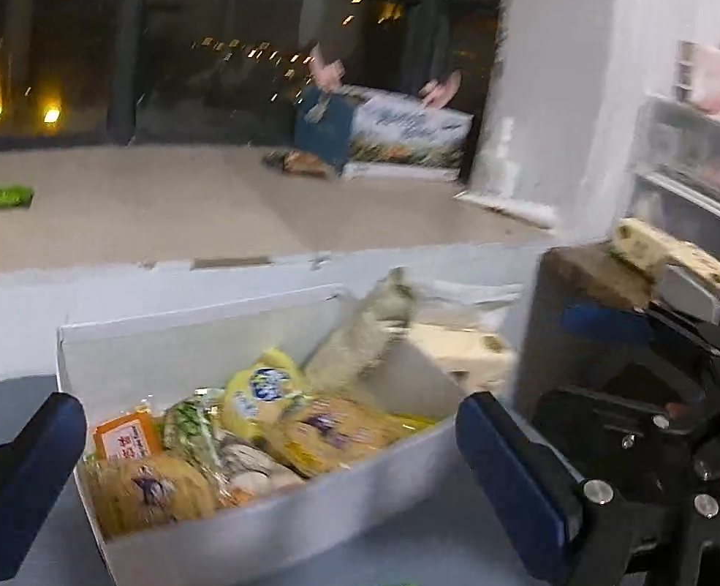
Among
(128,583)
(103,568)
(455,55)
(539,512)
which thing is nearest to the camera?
(539,512)

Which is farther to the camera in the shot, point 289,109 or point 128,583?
point 289,109

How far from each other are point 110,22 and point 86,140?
248 mm

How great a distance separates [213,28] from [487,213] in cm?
65.5

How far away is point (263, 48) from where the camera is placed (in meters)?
0.842

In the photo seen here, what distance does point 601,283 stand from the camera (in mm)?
654

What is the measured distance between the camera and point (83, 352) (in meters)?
0.315

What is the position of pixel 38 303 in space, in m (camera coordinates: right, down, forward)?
(-0.302, 0.014, 0.348)

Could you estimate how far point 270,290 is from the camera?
483 millimetres

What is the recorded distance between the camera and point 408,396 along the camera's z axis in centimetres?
39.5

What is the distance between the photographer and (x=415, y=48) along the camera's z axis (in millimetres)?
1010

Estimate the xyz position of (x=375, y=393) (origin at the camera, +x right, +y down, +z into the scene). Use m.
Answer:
(0.016, 0.096, 0.426)

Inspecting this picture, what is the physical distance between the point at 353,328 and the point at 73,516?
0.931 feet

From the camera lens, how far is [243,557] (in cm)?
24.3

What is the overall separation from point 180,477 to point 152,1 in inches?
33.48

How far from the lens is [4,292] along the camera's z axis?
0.323m

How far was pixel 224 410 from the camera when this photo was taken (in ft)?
1.238

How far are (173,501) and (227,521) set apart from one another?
0.065 meters

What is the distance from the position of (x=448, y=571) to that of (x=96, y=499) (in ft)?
0.900

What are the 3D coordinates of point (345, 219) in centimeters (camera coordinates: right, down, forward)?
(-1.9, -9.9, 61.0)

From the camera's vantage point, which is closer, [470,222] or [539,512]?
[539,512]

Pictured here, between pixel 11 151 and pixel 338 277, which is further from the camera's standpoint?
pixel 11 151

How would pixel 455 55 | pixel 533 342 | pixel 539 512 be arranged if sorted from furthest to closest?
1. pixel 455 55
2. pixel 533 342
3. pixel 539 512
